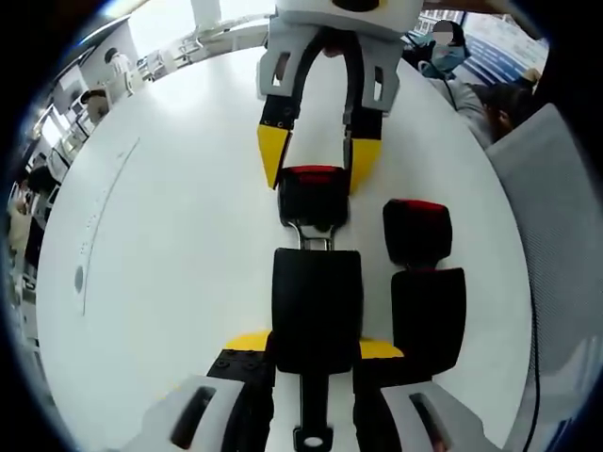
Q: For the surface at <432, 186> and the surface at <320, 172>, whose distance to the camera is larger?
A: Between the surface at <320, 172> and the surface at <432, 186>, the one that lies farther from the camera is the surface at <432, 186>.
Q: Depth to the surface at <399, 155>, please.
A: The scene depth at the surface at <399, 155> is 0.179 metres.
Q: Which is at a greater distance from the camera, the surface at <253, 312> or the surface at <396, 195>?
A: Of the surface at <253, 312> and the surface at <396, 195>, the one sitting further away is the surface at <396, 195>.
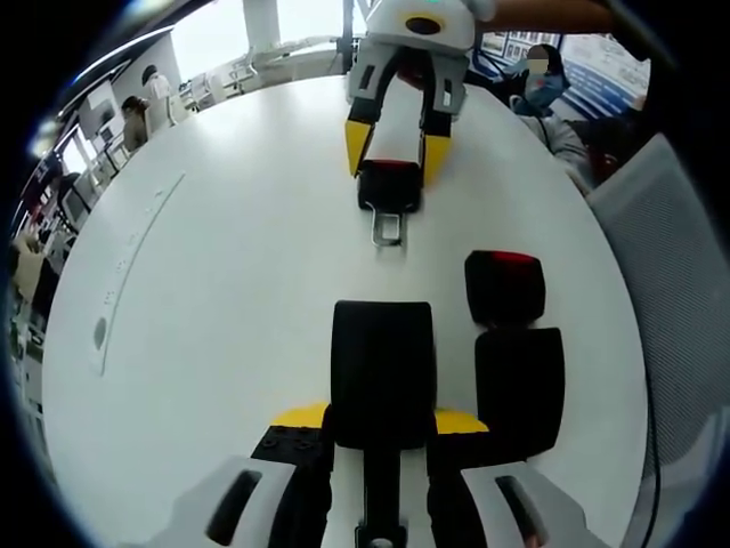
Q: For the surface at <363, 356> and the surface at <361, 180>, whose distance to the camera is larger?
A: Between the surface at <361, 180> and the surface at <363, 356>, the one that lies farther from the camera is the surface at <361, 180>.
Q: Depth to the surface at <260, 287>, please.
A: The scene depth at the surface at <260, 287> is 0.162 metres.
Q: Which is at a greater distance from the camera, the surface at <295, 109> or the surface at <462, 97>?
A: Of the surface at <295, 109> and the surface at <462, 97>, the one sitting further away is the surface at <295, 109>.
